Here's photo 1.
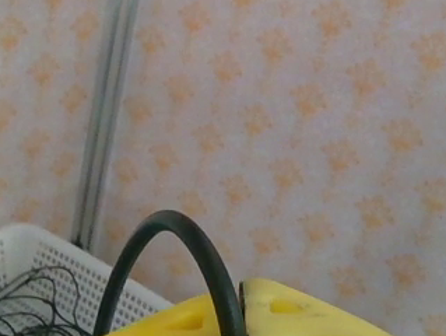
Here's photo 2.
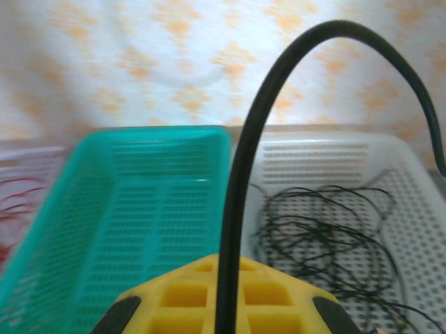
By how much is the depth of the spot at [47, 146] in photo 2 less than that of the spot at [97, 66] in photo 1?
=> 41.4cm
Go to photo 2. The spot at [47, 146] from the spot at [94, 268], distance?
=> 24.7cm
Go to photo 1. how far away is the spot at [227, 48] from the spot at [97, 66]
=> 23.4cm
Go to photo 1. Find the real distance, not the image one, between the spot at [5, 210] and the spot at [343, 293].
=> 54.1cm
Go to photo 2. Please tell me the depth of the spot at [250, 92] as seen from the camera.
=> 42.1cm
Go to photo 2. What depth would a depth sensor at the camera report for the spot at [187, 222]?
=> 46.1cm
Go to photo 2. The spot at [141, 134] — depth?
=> 47.1cm
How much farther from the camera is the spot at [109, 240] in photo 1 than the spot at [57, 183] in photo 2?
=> 65.6cm
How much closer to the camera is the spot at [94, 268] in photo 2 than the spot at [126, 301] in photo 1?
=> 39.9cm
